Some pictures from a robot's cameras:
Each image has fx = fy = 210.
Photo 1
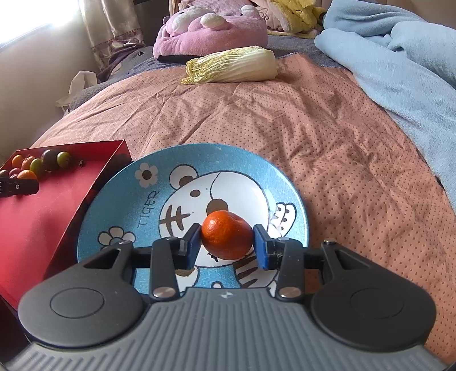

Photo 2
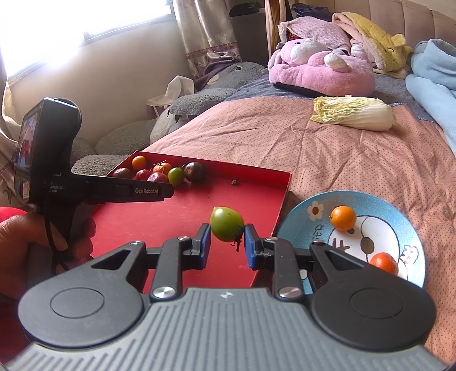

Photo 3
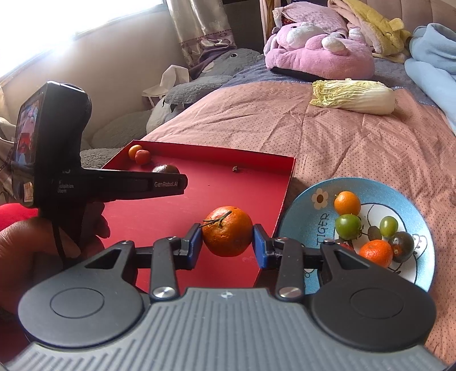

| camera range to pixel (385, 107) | 0.362 m |
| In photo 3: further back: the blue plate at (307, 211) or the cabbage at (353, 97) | The cabbage |
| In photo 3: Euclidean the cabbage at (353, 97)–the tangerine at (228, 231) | 0.448 m |
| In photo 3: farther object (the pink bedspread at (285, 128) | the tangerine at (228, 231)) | The pink bedspread |
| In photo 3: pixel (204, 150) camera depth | 0.363 m |
